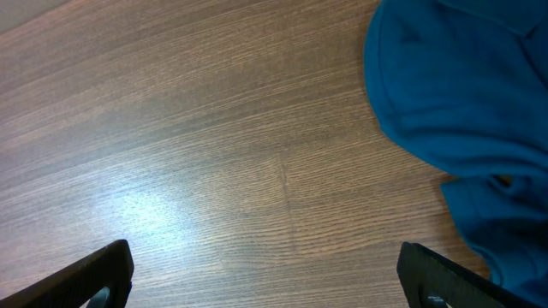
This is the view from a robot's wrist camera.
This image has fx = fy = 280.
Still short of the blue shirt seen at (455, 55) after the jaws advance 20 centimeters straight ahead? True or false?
False.
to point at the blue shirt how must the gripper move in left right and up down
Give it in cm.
right: 15.2; up: 5.0
